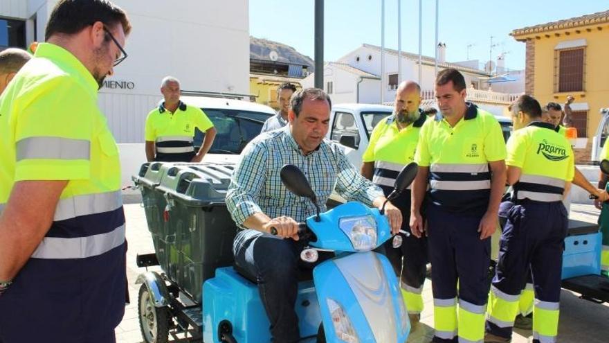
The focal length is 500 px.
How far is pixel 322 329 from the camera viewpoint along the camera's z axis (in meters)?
2.47

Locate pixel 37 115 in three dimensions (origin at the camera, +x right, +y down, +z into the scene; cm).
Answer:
(-83, -17, 154)

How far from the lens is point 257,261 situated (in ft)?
8.49

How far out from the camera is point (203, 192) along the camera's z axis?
314cm

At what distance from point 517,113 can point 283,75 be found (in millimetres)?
31047

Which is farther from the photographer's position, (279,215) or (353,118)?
(353,118)

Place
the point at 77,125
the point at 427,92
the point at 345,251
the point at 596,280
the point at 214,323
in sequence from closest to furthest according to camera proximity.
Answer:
the point at 77,125
the point at 345,251
the point at 214,323
the point at 596,280
the point at 427,92

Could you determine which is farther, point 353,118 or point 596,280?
point 353,118

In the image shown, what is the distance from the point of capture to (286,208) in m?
2.98

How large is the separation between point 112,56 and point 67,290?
34.1 inches

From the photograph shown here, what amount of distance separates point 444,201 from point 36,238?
108 inches

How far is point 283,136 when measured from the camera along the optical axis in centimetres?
301

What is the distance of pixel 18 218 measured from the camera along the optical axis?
1526 mm

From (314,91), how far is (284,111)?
10.7 feet

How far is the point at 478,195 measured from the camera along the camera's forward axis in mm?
3539

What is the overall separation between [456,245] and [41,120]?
2851 mm

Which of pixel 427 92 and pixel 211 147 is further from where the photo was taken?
pixel 427 92

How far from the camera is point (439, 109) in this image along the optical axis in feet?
12.2

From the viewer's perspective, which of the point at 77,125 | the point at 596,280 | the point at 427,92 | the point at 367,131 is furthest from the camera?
the point at 427,92

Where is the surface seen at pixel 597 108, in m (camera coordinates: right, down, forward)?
(14.17, -3.05, 24.03)

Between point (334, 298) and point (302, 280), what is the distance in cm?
60

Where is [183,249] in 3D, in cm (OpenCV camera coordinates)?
(-83, 54, 343)

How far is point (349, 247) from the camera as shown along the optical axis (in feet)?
7.58
